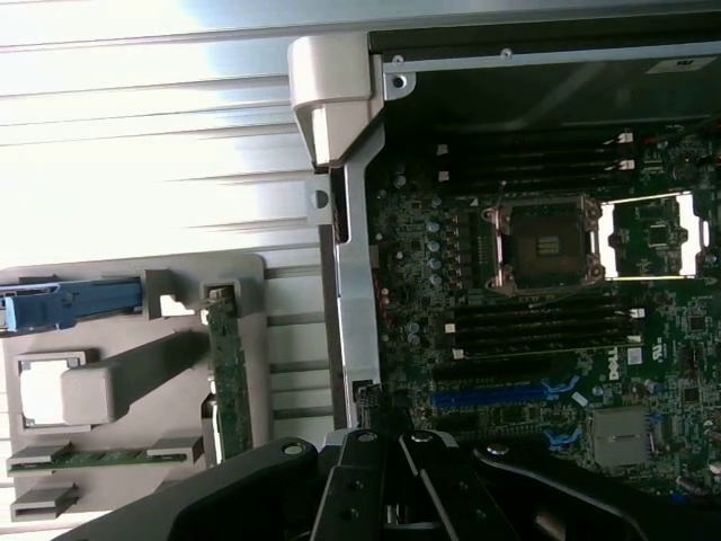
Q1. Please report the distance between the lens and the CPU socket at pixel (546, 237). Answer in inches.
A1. 13.8 in

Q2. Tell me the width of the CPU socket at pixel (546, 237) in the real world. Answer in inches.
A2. 3.3 in

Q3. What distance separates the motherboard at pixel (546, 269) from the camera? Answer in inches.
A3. 13.9 in

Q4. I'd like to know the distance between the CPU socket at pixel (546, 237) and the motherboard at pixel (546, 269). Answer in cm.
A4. 2.6 cm

